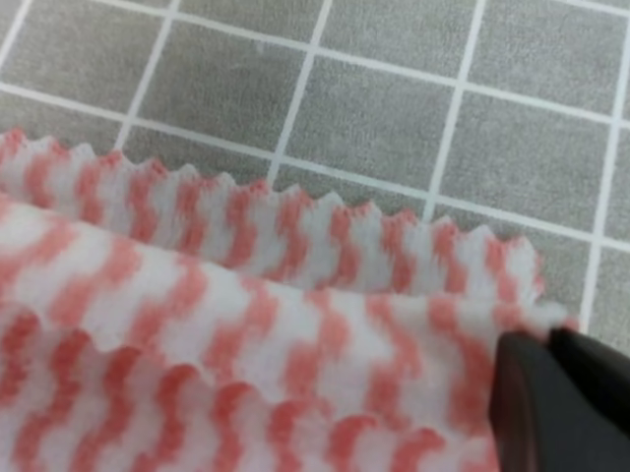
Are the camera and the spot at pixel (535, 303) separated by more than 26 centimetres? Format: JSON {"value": false}
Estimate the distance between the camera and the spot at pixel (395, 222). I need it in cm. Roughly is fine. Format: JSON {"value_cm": 16}
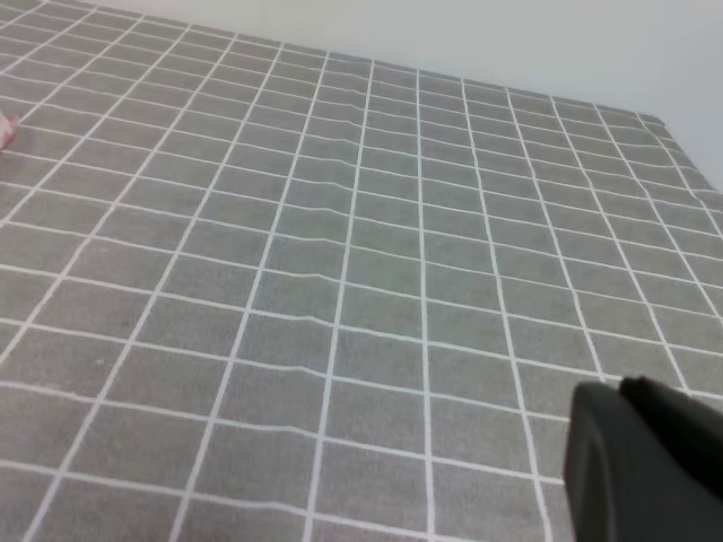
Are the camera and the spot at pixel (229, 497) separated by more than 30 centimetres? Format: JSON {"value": false}
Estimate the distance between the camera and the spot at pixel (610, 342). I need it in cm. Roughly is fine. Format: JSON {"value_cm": 32}
